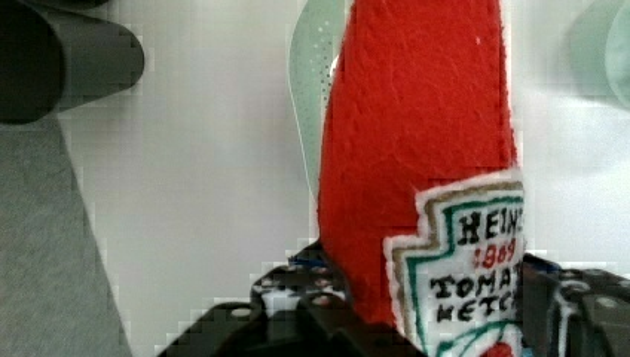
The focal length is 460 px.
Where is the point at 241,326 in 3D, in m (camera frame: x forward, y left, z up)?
(0.098, 0.017, -0.033)

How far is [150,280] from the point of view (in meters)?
0.447

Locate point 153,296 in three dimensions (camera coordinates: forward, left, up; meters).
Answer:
(0.445, 0.164, -0.120)

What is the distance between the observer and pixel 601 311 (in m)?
0.106

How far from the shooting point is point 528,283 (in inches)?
5.20

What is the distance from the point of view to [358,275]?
12.5cm

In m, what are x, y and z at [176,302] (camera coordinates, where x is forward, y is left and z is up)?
(0.444, 0.142, -0.125)

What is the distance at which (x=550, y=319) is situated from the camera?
0.121m

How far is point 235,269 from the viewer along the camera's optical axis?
1.452ft

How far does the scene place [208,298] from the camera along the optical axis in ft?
1.450

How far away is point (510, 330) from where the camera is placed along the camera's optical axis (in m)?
0.131

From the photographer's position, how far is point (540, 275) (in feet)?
0.424
